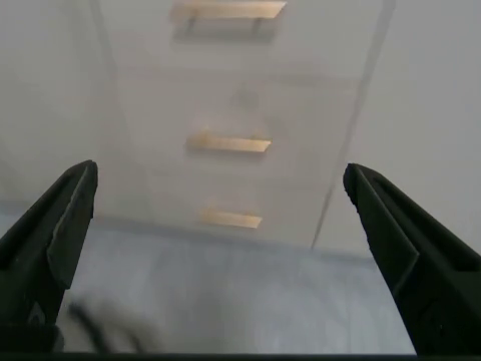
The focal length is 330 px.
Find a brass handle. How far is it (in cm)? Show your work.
Position in the image: (203, 140)
Opposite edges: (188, 138), (267, 148)
Size in pixels = √((267 − 188)² + (148 − 138)²) = 80 px
Physical size ≈ 15.0 cm
Distance = focal length × physical size / size in pixels = 330 × 15.0 / 80 = 61.9 cm
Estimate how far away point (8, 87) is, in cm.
65.3
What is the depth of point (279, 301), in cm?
76.0
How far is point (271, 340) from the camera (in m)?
0.71
